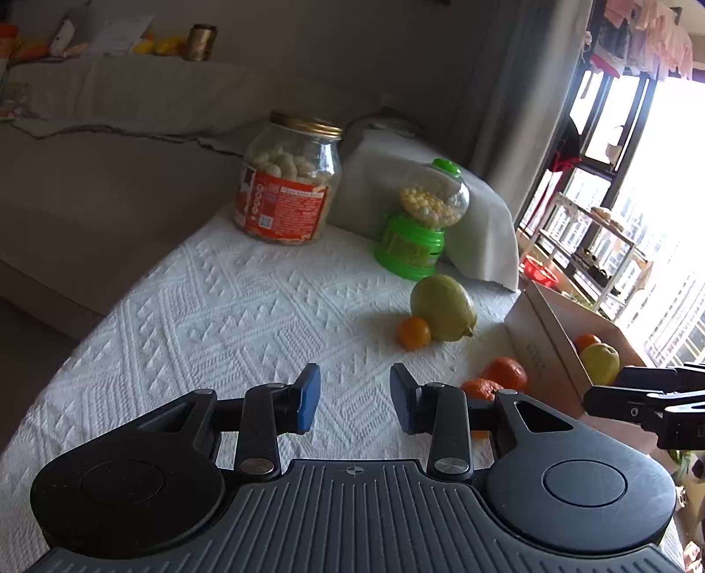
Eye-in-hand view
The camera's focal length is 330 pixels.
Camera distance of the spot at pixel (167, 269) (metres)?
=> 0.264 metres.
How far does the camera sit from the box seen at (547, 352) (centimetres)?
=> 28.7 centimetres.
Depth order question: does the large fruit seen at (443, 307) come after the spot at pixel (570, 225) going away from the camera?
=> No.
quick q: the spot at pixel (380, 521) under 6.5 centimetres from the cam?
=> Yes.
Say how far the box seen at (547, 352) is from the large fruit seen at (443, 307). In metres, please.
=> 0.122 metres.
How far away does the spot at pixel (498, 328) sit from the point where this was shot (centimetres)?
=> 38.3 centimetres.
